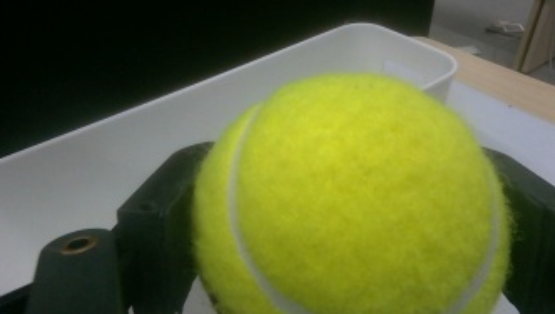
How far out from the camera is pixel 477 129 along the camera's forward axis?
0.304m

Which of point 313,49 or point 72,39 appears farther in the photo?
point 72,39

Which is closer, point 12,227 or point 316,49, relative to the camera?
point 12,227

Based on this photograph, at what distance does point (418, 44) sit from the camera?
0.235 meters

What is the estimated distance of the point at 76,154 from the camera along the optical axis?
20.9 centimetres

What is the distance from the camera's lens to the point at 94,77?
101.0 cm

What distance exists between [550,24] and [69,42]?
5.633ft

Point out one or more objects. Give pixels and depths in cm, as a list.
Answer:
- ball [351, 206]: 4.9 cm
- bin [159, 127]: 22.6 cm

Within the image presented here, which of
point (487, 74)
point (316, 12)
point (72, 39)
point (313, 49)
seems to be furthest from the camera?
point (316, 12)

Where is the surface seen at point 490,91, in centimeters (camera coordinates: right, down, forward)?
(23.5, -7.3, 38.0)

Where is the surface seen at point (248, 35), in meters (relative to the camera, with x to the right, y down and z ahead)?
(-0.093, -0.395, 1.175)

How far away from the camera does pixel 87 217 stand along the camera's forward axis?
229mm

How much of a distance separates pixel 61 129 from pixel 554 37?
1.886 m

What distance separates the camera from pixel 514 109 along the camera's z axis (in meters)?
0.321

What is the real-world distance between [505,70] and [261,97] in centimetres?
32.7

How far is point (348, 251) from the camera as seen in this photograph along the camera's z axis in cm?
4.8

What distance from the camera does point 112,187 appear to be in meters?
0.229

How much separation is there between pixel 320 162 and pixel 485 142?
293 mm
